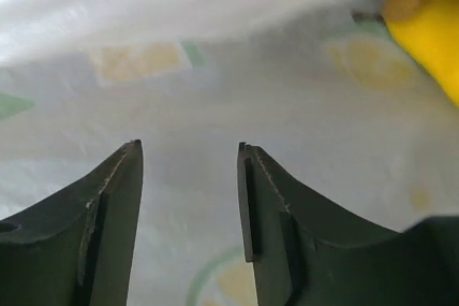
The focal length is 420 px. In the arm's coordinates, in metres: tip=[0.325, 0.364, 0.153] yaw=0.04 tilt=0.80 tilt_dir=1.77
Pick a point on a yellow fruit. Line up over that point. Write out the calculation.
Yellow fruit: pixel (446, 31)
Where the gripper would land: (226, 113)
Error right in the picture ≈ 0.123 m
Error up in the picture ≈ 0.052 m
Picture right, in the arm's axes = (cos(yaw), sin(yaw)) = (cos(0.04), sin(0.04)) = (0.999, 0.040)
Picture up, in the arm's axes = (-sin(yaw), cos(yaw)) = (-0.040, 0.999)
Move = error right · picture right + error up · picture up = 0.123 · (0.999, 0.040) + 0.052 · (-0.040, 0.999) = (0.121, 0.057) m
Goal = tip + move = (0.325, 0.364) + (0.121, 0.057) = (0.446, 0.421) m
Distance to move = √(0.121² + 0.057²) = 0.134 m
Lined up before the move (within 0.02 m)? 0.134 ≥ 0.02, so no
